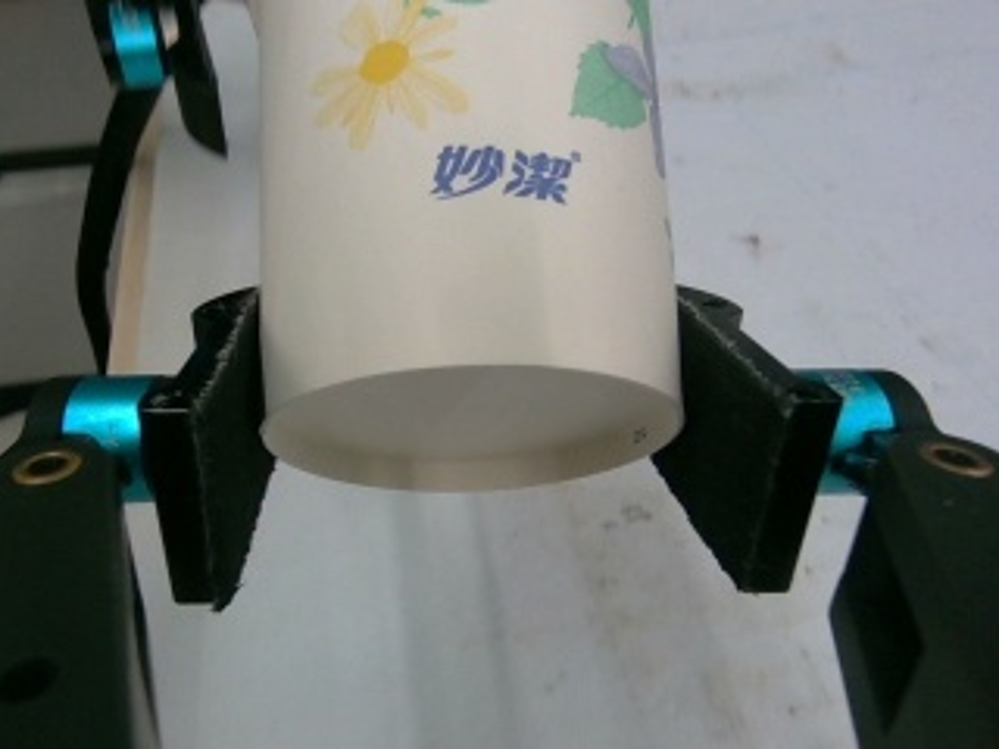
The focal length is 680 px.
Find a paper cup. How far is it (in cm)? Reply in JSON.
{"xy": [472, 291], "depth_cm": 7.6}
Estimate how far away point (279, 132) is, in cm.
8.8
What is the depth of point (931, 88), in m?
0.35
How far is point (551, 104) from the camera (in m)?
0.08
